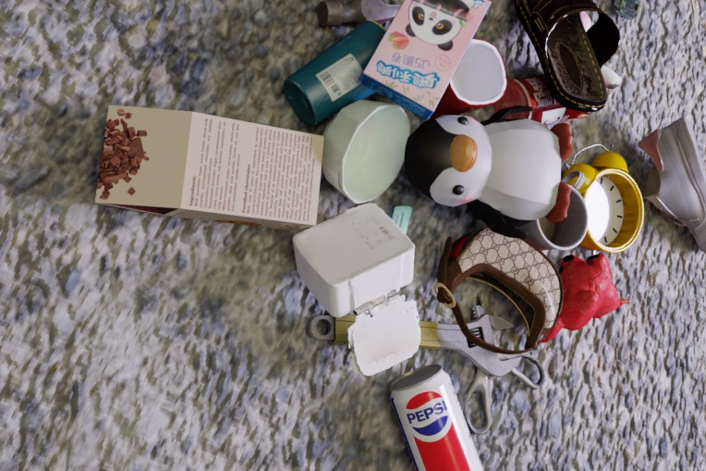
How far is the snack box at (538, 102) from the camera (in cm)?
110.7
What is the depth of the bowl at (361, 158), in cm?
94.1
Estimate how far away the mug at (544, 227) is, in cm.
108.5
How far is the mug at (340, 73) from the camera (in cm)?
94.9
